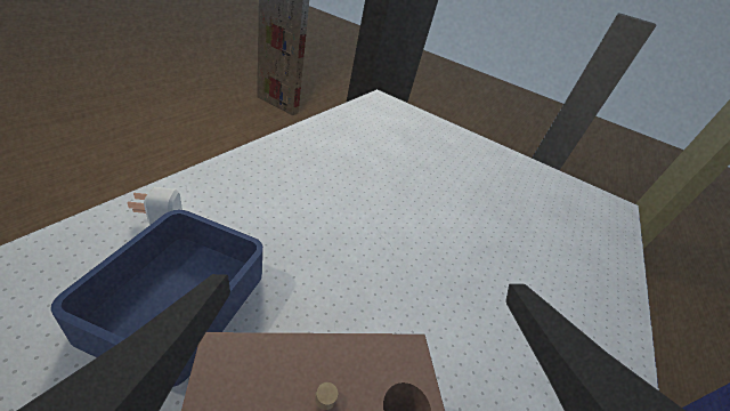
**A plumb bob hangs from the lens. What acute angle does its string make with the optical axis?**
52 degrees

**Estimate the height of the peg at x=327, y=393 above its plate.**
0.6 centimeters

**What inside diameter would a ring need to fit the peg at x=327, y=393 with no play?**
1.0 centimeters

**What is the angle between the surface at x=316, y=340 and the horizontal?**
0 degrees

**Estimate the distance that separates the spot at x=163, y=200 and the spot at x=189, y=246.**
4.5 centimeters

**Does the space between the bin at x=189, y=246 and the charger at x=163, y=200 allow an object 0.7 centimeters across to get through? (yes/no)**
yes

